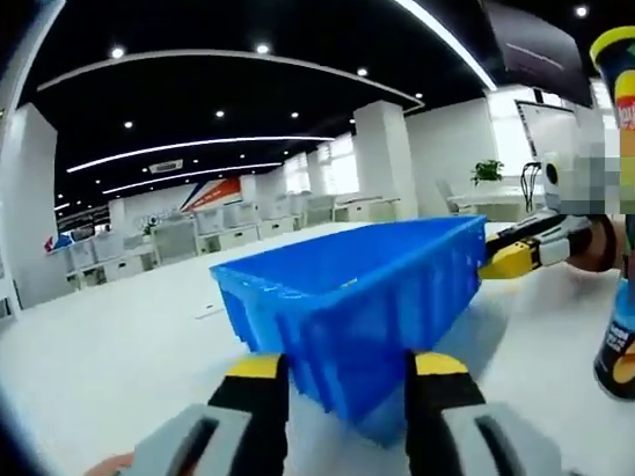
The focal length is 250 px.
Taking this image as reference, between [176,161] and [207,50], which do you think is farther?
[176,161]

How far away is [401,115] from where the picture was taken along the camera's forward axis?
419.9cm

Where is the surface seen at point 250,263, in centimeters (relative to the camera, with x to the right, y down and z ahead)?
(-6.2, 2.3, 21.9)

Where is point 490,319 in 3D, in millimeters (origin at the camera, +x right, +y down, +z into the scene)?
(161, 78, 179)

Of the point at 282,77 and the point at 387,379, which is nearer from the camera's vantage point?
the point at 387,379

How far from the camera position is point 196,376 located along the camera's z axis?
0.578 feet

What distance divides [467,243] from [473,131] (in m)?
4.98

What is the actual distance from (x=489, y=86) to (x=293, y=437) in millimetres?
4783

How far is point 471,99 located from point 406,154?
1.90 m

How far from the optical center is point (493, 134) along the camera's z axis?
338.5 cm

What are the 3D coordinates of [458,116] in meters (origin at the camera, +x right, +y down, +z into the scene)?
(2.742, -2.464, 3.840)

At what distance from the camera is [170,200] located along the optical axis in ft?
20.37

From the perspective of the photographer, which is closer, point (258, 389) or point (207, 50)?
point (258, 389)

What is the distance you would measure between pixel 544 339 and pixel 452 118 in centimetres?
520.6

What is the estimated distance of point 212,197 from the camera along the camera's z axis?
646.8 cm

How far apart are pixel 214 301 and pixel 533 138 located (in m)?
0.99

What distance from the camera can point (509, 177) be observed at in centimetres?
335.8

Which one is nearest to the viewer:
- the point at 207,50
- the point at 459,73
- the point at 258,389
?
the point at 258,389

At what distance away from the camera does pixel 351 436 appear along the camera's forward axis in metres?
0.10

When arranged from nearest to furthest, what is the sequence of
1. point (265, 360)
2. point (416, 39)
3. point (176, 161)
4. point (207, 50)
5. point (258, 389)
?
point (258, 389) → point (265, 360) → point (207, 50) → point (416, 39) → point (176, 161)

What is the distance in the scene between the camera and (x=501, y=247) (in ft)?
0.70

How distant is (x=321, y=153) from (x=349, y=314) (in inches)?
255.04

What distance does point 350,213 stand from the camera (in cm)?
300.3
